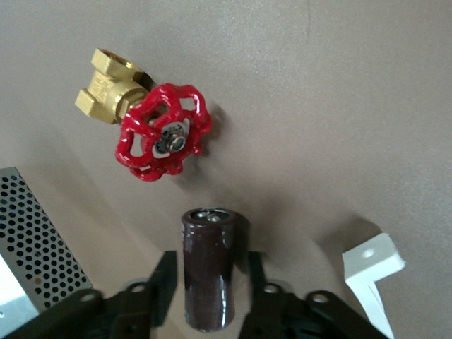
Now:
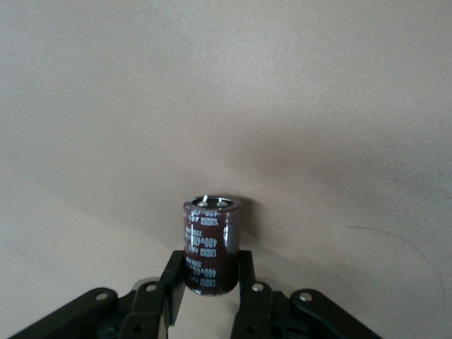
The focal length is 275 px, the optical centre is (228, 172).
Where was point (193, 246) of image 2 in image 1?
moved
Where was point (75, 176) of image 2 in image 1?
out of view
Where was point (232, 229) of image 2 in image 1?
moved
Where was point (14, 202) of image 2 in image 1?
out of view
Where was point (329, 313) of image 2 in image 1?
on the gripper
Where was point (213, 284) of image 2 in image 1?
moved
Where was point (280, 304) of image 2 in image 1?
on the gripper
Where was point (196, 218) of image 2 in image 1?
moved
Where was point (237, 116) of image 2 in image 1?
out of view
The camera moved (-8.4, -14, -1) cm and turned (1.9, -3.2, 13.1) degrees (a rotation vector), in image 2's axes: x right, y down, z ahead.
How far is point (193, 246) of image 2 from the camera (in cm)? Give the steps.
In image 1: it moved, so can't triangulate
Depth ≈ 13.9 cm
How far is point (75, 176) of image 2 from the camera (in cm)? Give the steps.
In image 1: out of view, so can't triangulate
Depth ≈ 19.5 cm
